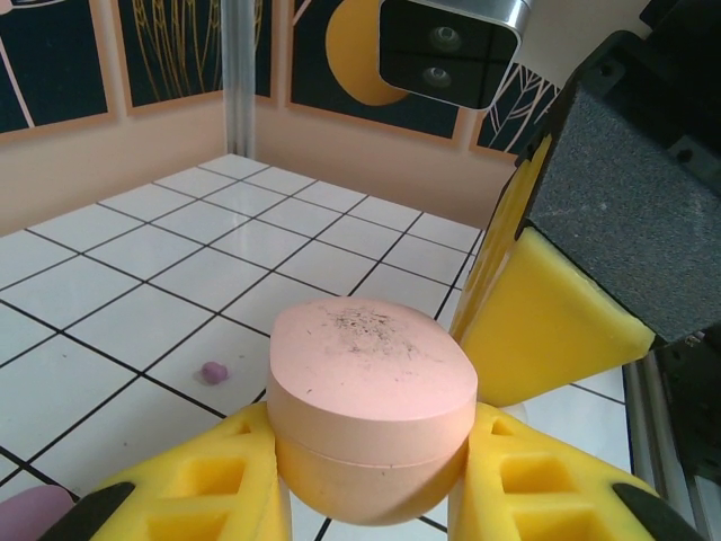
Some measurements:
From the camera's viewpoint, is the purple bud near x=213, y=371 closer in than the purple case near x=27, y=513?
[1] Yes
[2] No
[2]

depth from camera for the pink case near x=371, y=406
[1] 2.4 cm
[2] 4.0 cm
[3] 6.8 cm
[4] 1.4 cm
[3]

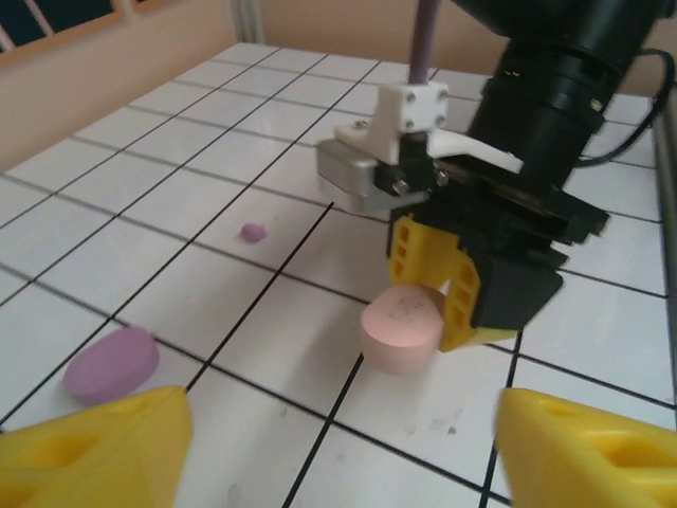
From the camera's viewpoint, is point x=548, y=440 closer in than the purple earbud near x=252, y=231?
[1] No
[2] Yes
[2]

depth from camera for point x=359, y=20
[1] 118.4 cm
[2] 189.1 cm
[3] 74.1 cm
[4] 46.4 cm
[3]

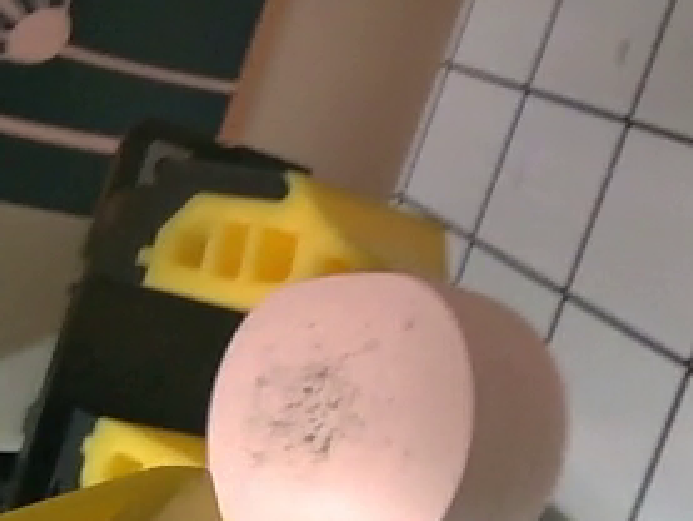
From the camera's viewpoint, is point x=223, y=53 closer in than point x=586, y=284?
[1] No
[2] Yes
[1]

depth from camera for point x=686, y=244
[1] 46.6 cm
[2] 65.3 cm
[1]

